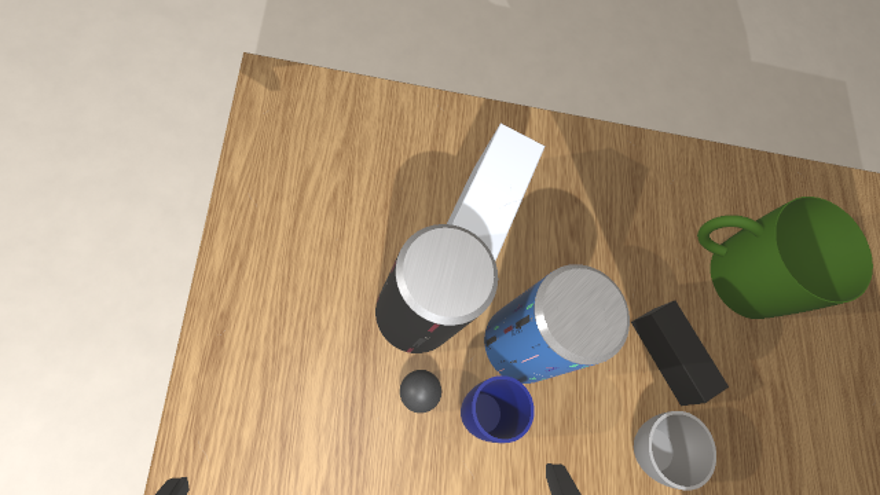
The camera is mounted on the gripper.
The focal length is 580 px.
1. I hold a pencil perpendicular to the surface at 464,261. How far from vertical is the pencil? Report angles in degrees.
0 deg
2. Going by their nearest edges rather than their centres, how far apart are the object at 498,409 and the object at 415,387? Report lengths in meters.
0.017 metres
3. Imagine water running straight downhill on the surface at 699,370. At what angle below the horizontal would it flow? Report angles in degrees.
0 deg
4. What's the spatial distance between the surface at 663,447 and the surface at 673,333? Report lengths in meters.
0.094 metres
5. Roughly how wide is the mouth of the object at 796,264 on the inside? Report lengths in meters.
0.089 metres
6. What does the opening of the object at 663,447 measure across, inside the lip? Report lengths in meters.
0.052 metres
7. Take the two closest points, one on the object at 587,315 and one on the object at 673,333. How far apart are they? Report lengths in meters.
0.072 metres
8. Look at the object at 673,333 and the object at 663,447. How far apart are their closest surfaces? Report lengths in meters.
0.018 metres
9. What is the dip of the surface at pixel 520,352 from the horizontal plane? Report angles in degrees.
90 deg
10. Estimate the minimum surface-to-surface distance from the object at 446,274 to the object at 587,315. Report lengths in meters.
0.026 metres
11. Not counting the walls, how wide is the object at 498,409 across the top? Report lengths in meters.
0.040 metres
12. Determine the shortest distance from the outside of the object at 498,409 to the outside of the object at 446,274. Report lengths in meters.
0.038 metres
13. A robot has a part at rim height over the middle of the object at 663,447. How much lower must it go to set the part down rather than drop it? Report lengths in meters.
0.039 metres
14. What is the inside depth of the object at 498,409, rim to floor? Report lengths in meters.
0.053 metres
